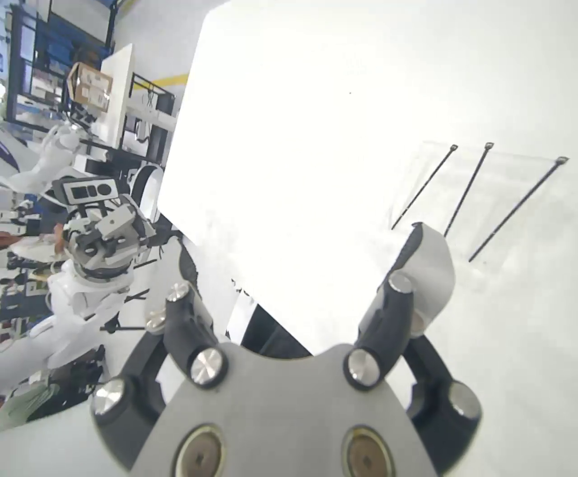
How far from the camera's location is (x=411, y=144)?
0.235 m

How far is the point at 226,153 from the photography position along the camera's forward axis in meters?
0.452

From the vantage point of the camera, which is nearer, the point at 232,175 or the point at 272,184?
the point at 272,184

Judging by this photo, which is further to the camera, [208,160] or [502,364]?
[208,160]

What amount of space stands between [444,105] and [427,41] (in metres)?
0.081

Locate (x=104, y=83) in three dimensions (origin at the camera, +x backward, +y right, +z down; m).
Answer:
(-1.272, -1.204, -0.938)

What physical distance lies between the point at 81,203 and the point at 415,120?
46.0 cm

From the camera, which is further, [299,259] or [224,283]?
[224,283]

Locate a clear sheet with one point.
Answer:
(482, 202)

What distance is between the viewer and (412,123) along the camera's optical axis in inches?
9.25

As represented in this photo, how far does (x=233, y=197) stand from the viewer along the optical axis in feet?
1.408

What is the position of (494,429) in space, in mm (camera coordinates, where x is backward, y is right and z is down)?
(-182, 183, 181)

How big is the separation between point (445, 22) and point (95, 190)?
0.498 metres

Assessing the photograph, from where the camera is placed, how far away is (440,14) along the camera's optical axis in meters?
0.220

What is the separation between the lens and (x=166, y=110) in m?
1.898

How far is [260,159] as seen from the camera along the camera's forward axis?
1.267 feet

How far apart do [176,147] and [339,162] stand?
21.56 inches

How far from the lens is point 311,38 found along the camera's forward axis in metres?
0.327
